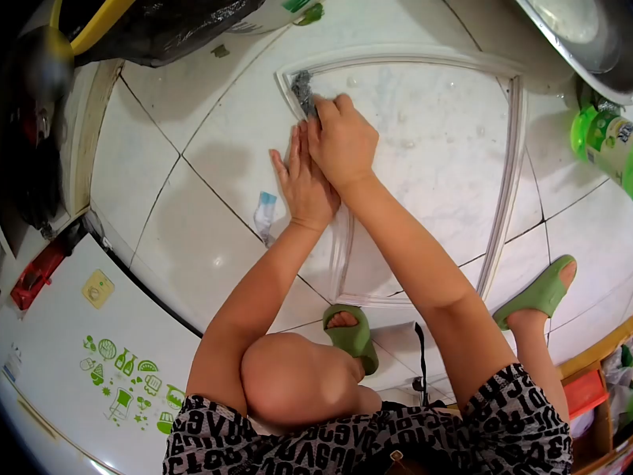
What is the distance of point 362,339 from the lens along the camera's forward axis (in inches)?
21.32

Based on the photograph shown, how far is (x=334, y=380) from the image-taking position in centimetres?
25.0

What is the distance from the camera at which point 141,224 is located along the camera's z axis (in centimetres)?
56.5

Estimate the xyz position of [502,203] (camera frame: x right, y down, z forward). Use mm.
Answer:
(305, -57, 315)

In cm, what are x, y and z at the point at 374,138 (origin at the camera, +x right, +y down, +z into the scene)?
(7.1, -12.4, 28.2)

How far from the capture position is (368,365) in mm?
567

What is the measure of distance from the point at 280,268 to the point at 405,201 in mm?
221

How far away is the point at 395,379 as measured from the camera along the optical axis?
2.496 ft

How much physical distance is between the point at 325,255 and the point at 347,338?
0.220 metres

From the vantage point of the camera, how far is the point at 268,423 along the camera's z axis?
0.212m

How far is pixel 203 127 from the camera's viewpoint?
1.192ft

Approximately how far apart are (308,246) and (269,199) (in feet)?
0.380

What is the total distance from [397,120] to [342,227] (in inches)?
7.85

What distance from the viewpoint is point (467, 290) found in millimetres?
243

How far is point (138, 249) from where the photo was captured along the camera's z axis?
2.089ft

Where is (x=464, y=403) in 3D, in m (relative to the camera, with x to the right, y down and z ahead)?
(0.145, 0.171, 0.170)

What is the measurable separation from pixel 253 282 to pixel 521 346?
55.3cm
